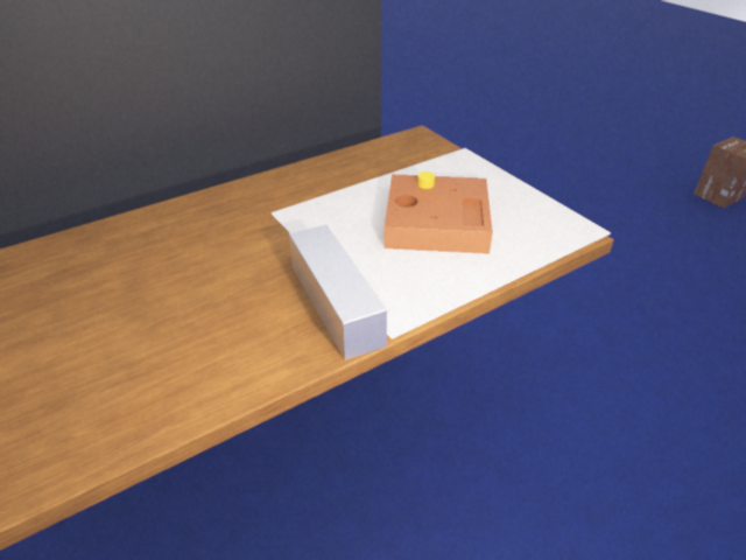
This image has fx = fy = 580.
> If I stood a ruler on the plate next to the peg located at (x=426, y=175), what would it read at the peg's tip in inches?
0.7 inches
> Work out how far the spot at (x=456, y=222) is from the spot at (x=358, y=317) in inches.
11.3 inches
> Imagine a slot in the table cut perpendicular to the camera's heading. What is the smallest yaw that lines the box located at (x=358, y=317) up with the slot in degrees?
65 degrees
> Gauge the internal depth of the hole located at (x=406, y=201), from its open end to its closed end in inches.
0.7 inches
